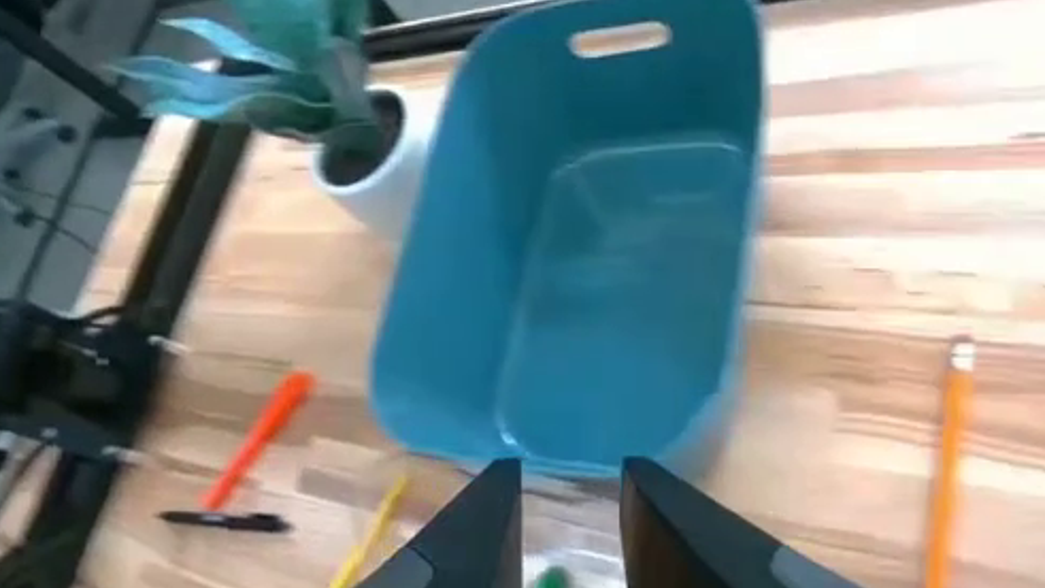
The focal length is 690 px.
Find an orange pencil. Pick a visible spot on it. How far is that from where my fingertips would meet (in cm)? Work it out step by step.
Where the fingertips would meet: at (580, 486), depth ≈ 10.9 cm
Orange pencil: at (294, 388), depth ≈ 56.5 cm
Ahead = object depth - fingertip depth = 56.5 - 10.9 = 45.6 cm
Right of the fingertips ≈ -19.0 cm
Down from the fingertips ≈ -0.2 cm
Straight-line distance = sqrt(ahead^2 + right^2 + down^2) = sqrt(45.6^2 + (-19.0)^2 + (-0.2)^2) = 49.4 cm
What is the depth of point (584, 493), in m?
0.429
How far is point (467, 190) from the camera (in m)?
0.445
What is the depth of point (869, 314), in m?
0.390
